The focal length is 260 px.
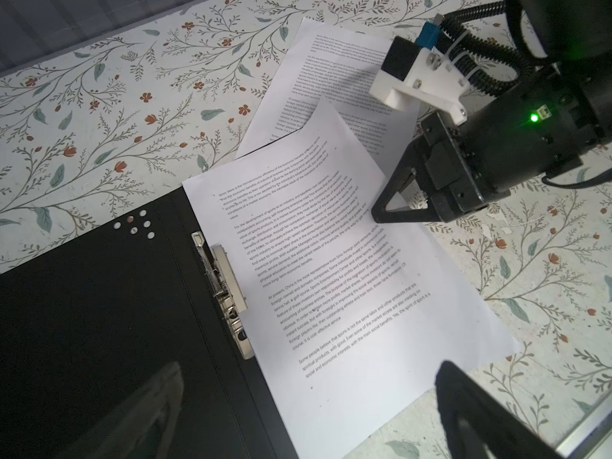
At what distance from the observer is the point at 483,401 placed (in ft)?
0.237

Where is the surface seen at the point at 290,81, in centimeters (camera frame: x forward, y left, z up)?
(37.5, 2.2, 20.1)

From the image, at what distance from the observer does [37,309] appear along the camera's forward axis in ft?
0.874

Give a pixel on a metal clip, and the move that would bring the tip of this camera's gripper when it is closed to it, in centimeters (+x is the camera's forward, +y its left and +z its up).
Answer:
(224, 274), offset (16.0, 8.0, 1.0)

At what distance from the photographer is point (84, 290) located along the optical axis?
0.273 metres

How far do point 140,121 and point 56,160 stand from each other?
11.1 centimetres

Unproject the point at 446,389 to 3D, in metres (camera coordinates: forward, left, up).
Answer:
(0.087, -0.048, -0.051)

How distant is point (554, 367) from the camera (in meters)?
0.246

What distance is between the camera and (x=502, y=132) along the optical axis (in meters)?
0.164

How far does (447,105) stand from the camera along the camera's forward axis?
0.202 metres

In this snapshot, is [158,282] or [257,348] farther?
[158,282]

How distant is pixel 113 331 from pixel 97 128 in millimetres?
256

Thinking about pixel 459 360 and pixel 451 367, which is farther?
pixel 459 360

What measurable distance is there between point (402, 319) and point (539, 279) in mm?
158

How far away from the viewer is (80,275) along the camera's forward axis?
0.278 meters

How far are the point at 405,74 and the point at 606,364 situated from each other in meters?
0.322

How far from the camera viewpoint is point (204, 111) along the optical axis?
0.357 metres

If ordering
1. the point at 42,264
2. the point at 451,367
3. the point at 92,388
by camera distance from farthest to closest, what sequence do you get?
the point at 42,264
the point at 92,388
the point at 451,367
